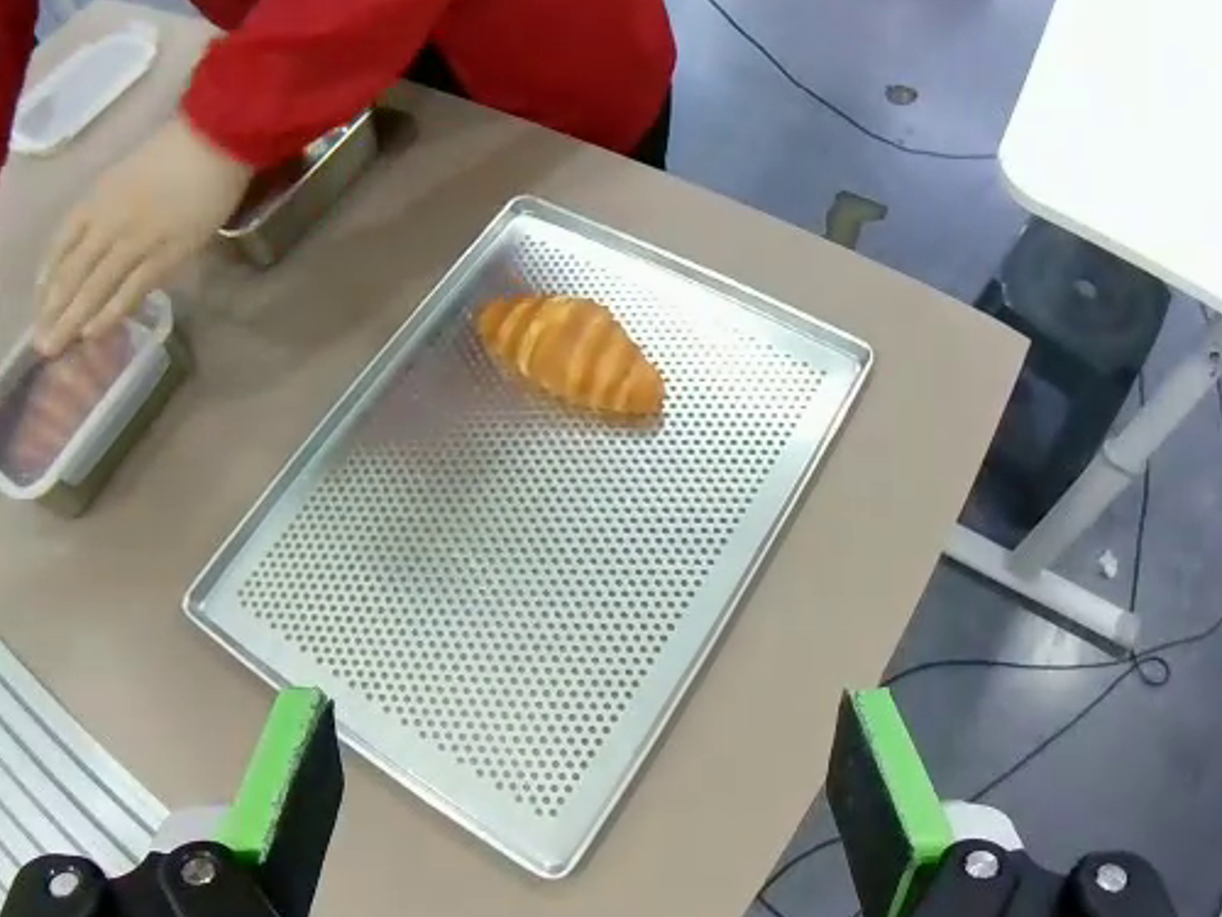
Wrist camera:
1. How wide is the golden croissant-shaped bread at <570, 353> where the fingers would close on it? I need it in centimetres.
around 7.0 cm
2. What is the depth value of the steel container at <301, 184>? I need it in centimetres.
around 65.5 cm
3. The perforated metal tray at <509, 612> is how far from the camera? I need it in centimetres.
around 53.9 cm
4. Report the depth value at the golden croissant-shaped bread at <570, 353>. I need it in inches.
around 22.6 in
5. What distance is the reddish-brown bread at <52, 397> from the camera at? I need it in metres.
around 0.601 m
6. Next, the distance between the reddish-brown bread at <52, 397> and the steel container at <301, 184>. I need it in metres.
around 0.259 m
